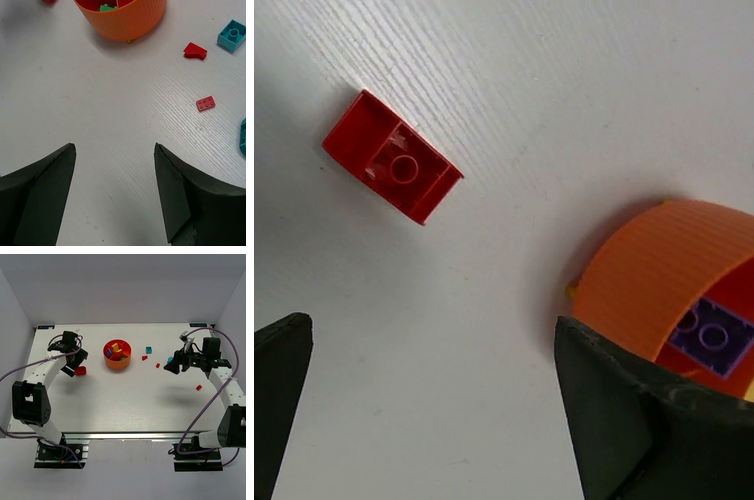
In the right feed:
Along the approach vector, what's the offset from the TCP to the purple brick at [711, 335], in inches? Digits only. 1.6
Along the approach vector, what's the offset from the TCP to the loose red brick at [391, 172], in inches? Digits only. 3.0
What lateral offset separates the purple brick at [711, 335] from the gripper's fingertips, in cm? 14.4 to the right
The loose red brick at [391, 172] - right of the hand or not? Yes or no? No
